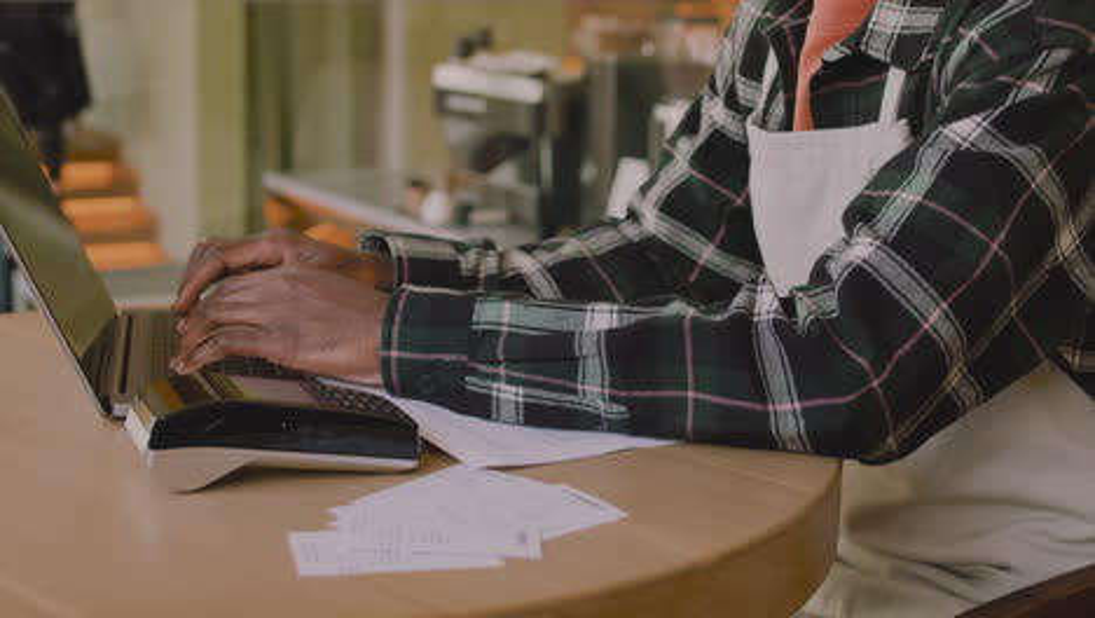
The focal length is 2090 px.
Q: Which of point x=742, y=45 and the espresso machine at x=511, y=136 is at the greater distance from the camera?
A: the espresso machine at x=511, y=136
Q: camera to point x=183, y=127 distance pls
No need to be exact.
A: approx. 5.1 metres
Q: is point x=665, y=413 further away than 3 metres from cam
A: no
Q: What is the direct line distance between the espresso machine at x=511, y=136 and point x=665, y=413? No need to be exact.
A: approx. 2.2 metres
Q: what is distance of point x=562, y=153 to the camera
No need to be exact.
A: approx. 4.0 metres
